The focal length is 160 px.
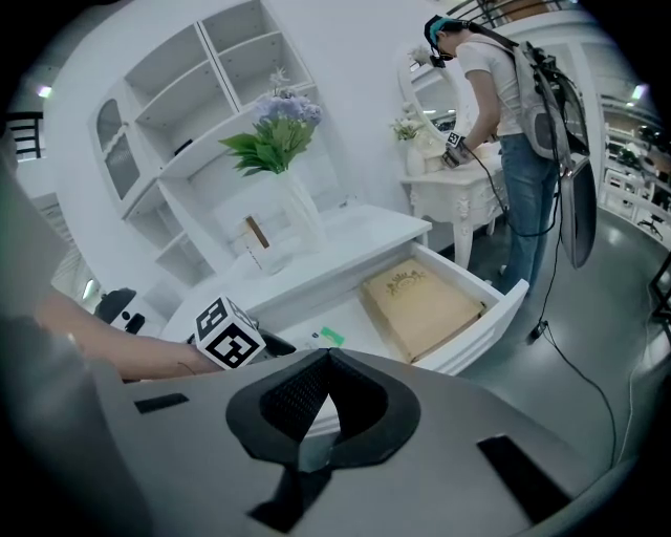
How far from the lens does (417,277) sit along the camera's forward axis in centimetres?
31.5

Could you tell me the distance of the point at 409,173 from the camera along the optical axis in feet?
2.576

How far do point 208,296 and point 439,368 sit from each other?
2.270 feet

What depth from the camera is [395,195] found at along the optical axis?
87.7 centimetres

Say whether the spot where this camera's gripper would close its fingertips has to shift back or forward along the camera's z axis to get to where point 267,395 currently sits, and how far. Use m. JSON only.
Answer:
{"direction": "back", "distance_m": 0.057}

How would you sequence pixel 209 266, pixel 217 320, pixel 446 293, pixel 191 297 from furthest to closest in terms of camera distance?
pixel 209 266 > pixel 191 297 > pixel 446 293 > pixel 217 320

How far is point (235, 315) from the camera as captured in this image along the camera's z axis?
0.178 metres

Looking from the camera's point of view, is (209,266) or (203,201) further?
(209,266)

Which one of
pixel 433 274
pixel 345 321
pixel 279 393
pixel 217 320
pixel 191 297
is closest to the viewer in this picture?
pixel 279 393

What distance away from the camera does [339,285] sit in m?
0.419

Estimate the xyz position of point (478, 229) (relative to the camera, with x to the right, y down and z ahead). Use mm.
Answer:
(1381, -392, 1163)

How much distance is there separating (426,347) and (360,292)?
0.234 m

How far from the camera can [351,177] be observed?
23.55 inches

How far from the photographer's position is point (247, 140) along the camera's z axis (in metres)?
0.241

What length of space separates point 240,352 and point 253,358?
0.076 ft

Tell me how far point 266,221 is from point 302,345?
0.673 meters

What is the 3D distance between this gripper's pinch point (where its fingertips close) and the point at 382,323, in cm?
23.2

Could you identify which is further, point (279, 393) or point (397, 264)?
point (397, 264)

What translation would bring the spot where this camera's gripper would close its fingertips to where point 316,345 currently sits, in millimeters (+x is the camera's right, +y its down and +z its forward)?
(-28, 107, 212)

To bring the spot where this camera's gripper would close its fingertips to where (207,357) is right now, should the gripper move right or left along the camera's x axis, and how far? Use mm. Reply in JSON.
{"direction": "left", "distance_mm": 165}

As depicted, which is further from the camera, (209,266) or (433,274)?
(209,266)

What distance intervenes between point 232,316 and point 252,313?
6.51 inches

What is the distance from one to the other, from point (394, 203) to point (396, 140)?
0.375m

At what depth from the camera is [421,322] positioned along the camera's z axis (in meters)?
0.235

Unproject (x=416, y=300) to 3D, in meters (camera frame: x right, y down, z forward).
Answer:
(0.157, 0.056, 0.274)

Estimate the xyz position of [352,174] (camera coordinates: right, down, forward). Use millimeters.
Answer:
(81, -385, 578)

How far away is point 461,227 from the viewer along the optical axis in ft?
1.937
